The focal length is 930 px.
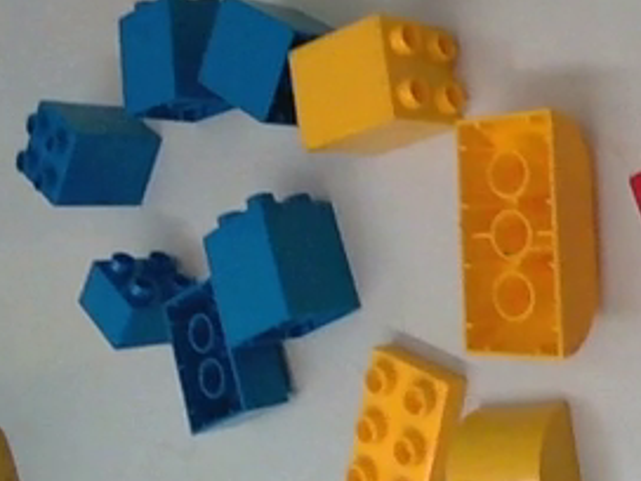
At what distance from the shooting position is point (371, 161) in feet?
1.002

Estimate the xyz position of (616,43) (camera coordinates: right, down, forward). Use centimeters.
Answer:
(7.9, -5.3, 23.8)

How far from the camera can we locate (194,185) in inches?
14.71

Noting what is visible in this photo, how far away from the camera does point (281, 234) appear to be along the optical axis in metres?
0.299

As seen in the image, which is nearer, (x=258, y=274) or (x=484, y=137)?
(x=484, y=137)

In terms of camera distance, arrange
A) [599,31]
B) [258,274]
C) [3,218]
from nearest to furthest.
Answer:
[599,31], [258,274], [3,218]

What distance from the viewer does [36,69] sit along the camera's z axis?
464 millimetres

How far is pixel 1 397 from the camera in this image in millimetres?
487

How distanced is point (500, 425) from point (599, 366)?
0.032 metres

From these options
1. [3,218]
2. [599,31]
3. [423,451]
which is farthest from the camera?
[3,218]

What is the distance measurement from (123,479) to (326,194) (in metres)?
0.167

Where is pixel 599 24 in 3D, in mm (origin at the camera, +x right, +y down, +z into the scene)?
(76, -59, 241)

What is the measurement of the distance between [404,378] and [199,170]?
0.133 metres

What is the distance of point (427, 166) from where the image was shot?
0.944 ft

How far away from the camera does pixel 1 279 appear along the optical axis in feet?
1.600

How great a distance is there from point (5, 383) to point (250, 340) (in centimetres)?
22.1

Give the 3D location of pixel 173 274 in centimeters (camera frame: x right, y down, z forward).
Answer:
(-5.5, 1.2, 37.3)

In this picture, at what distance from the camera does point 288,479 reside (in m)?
0.337

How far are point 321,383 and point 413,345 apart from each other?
0.146 feet

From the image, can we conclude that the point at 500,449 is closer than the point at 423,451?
Yes

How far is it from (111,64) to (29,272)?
0.115 m

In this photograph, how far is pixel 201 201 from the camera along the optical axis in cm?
37.1

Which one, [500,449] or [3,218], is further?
[3,218]
